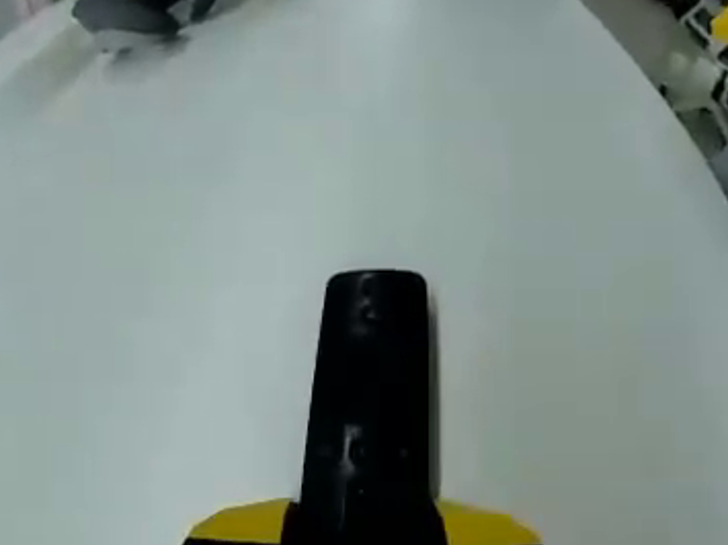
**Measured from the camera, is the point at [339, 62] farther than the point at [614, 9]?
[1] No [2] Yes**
[1]

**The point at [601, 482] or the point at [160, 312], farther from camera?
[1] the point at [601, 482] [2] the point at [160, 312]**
[2]

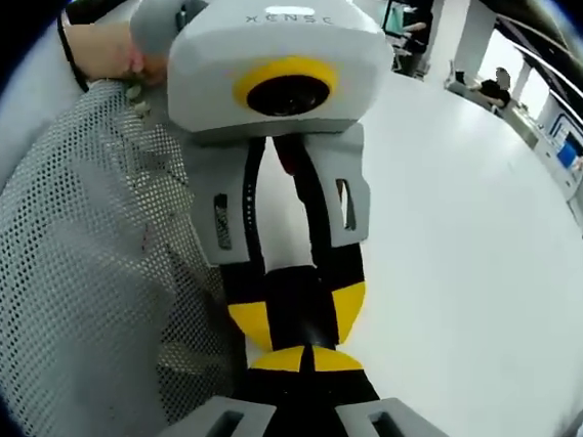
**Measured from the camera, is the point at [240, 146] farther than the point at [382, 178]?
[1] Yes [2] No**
[2]

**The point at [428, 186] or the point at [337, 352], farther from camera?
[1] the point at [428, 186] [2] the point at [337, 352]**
[1]

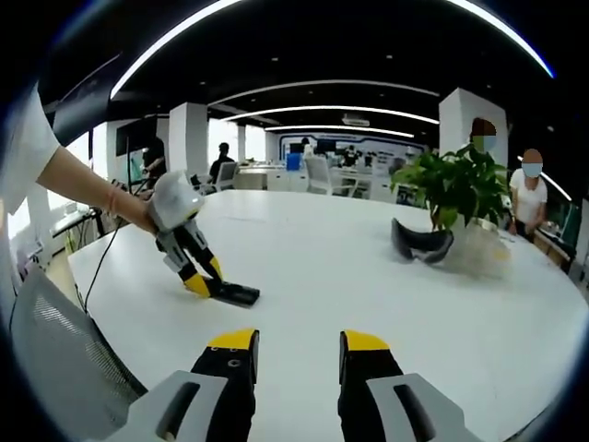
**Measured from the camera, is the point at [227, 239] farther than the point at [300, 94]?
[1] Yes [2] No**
[2]

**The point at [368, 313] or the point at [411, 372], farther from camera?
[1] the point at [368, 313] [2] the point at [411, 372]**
[1]

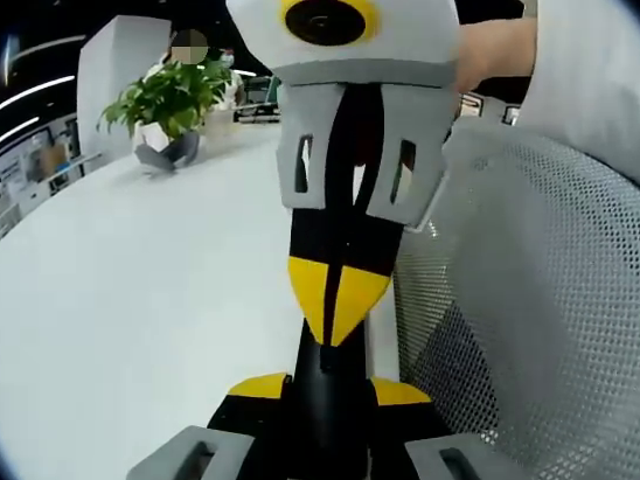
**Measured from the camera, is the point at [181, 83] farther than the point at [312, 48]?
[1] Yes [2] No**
[1]

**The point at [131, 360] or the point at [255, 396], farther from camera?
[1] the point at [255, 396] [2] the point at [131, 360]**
[2]

